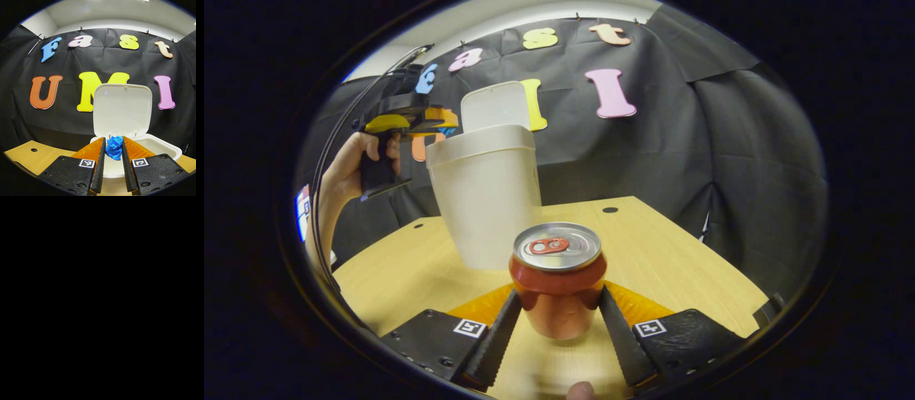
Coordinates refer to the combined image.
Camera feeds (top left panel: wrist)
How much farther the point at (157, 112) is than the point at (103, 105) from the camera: 274 mm.
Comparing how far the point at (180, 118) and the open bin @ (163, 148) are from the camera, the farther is the point at (180, 118).
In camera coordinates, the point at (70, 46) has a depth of 603 mm.
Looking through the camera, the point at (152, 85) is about 535 mm away.
